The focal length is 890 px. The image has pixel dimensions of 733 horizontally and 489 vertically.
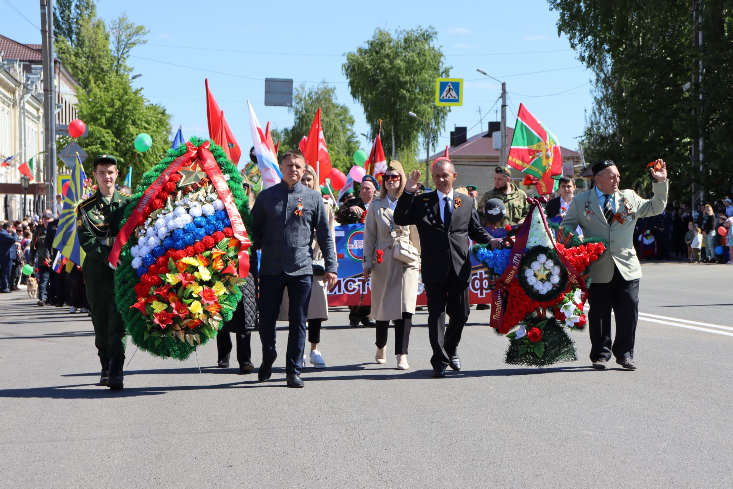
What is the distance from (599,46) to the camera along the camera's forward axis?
4062 centimetres

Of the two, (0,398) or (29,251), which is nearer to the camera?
(0,398)

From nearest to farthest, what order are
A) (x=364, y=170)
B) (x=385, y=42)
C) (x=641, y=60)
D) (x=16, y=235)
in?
(x=364, y=170), (x=16, y=235), (x=641, y=60), (x=385, y=42)

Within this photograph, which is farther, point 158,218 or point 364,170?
point 364,170

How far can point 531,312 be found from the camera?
8.38 m

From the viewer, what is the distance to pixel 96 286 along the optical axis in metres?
7.67

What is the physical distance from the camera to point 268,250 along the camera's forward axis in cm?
764

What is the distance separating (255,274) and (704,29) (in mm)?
28668

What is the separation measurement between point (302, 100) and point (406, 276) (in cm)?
7005

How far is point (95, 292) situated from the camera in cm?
767

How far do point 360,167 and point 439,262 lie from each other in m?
13.3

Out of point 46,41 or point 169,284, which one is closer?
point 169,284

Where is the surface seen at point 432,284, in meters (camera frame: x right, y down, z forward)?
(0.60, 0.36, 8.10)

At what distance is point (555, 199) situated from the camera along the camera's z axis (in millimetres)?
12023

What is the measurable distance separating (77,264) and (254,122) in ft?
13.8

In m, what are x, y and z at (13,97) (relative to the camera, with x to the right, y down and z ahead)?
(-22.18, -9.22, 56.12)

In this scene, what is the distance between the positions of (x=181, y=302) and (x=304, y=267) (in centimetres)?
108

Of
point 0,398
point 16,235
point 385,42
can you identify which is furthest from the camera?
point 385,42

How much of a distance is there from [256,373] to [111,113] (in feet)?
128

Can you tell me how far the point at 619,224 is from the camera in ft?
26.7

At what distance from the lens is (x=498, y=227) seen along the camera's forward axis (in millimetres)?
12320

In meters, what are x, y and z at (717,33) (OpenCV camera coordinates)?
(12.66, -7.61, 32.22)

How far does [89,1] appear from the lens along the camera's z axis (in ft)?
228
